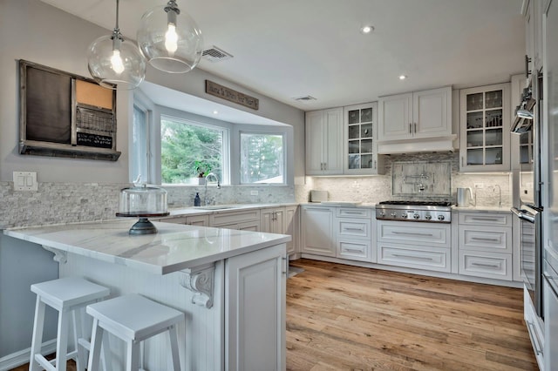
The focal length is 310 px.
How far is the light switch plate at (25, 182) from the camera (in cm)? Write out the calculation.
Edges: (13, 181), (37, 181)
True size ~ 15.6 cm
Size in pixels = 37 - 13 = 24 px
Distance = focal length * true size / size in pixels = 310 * 15.6 / 24 = 201.5 cm
